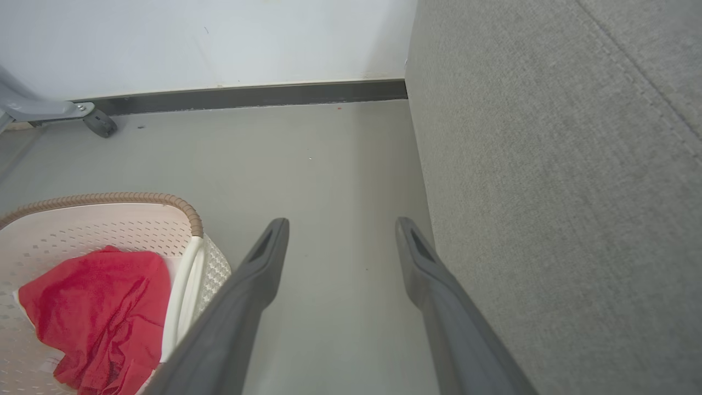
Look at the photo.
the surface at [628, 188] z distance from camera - 0.10 m.
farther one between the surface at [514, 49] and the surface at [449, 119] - The surface at [449, 119].
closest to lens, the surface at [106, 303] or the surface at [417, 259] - The surface at [417, 259].
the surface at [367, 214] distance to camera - 0.46 m.
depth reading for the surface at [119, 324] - 0.34 m.
